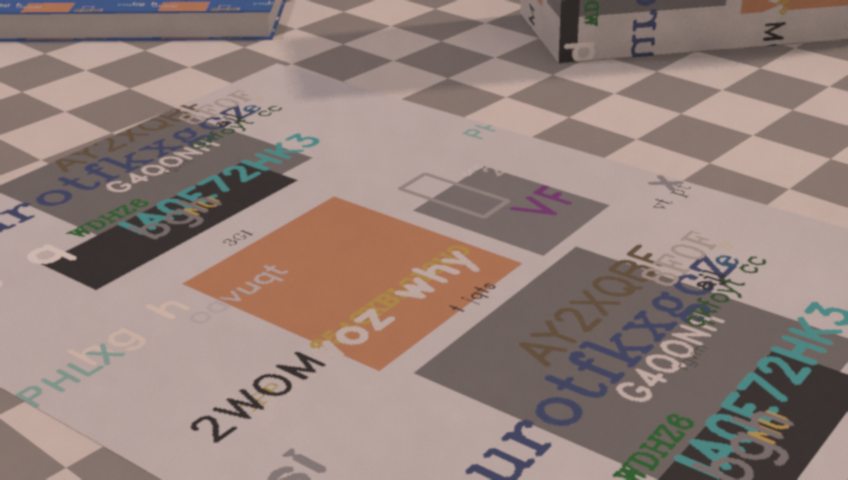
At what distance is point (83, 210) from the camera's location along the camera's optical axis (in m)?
0.41

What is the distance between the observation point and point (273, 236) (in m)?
0.39

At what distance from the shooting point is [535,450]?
29.6 centimetres

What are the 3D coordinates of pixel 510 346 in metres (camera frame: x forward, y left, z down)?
(0.334, -0.023, 0.029)

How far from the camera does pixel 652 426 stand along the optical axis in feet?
0.99

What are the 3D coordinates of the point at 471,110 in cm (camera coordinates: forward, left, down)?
(47.3, -1.8, -5.0)

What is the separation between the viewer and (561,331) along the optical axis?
340 millimetres

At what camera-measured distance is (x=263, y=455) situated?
0.30 m

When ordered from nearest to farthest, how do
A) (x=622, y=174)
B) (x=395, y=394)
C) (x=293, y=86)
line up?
(x=395, y=394) → (x=622, y=174) → (x=293, y=86)

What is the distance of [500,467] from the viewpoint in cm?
29.1

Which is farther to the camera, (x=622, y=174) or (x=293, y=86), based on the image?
(x=293, y=86)

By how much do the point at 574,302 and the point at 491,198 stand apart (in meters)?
0.07

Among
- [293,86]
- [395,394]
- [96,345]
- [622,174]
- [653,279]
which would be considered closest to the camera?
[395,394]

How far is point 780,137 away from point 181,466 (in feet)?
0.85

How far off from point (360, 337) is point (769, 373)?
0.358ft

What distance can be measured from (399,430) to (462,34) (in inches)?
11.02

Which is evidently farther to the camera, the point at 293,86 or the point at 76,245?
the point at 293,86

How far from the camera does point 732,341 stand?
33.5cm

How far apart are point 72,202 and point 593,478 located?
0.21 m

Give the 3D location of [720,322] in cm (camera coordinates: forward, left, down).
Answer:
(34.3, -8.2, 2.3)

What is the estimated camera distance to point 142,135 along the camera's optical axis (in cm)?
45.6

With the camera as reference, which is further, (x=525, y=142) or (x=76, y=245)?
(x=525, y=142)

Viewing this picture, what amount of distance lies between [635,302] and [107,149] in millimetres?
205
